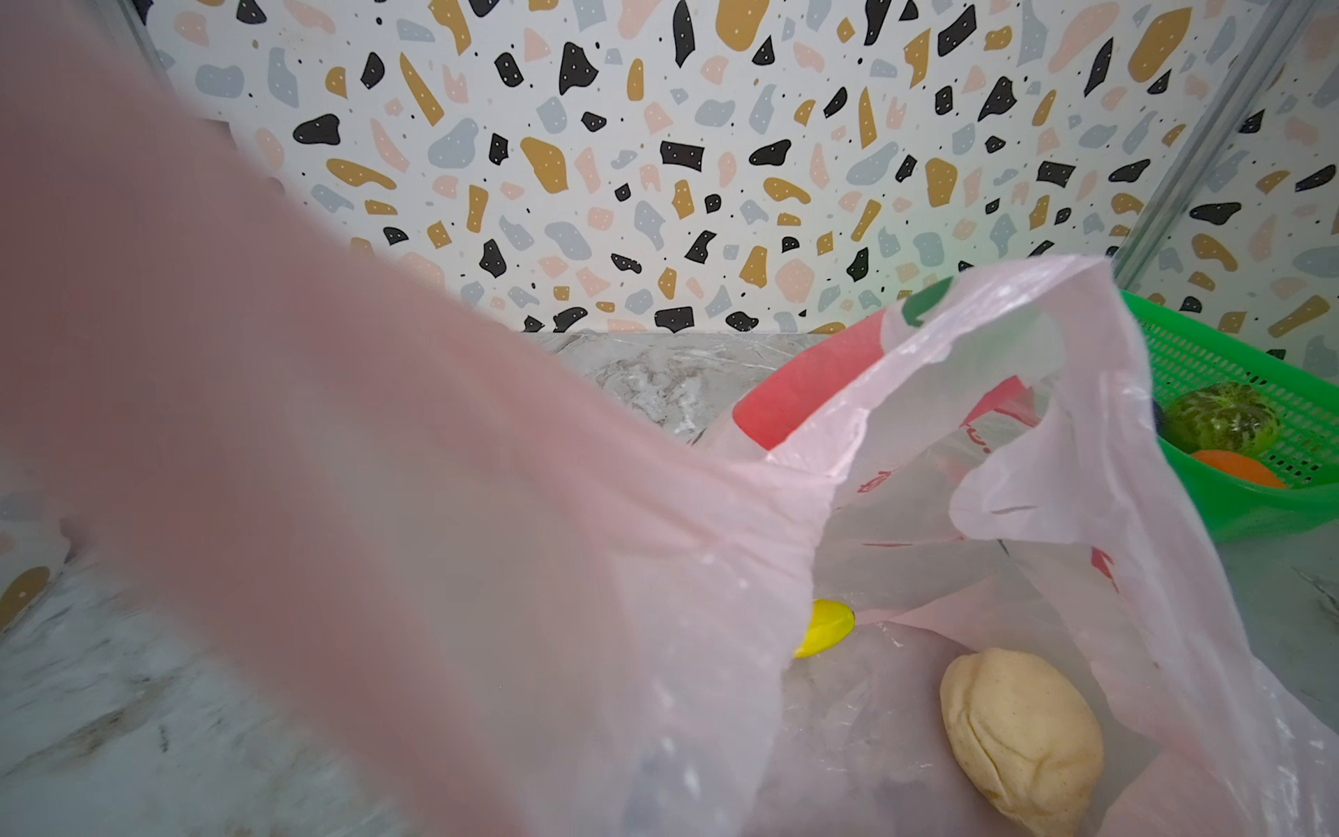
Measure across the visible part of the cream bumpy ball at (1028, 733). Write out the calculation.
True size ≈ 7.2 cm
Endpoints: (975, 785), (1075, 689)
Apparent size = √((1075 - 975)² + (785 - 689)²) = 139 px
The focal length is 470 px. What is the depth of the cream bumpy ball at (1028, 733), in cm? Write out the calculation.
Depth = focal length × true size / apparent size = 470 × 7.2 / 139 = 24.3 cm
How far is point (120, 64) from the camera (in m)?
0.410
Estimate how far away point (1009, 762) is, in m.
0.242
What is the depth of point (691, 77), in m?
0.509
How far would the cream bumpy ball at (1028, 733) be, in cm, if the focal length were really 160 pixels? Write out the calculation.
Depth = focal length × true size / apparent size = 160 × 7.2 / 139 = 8.3 cm
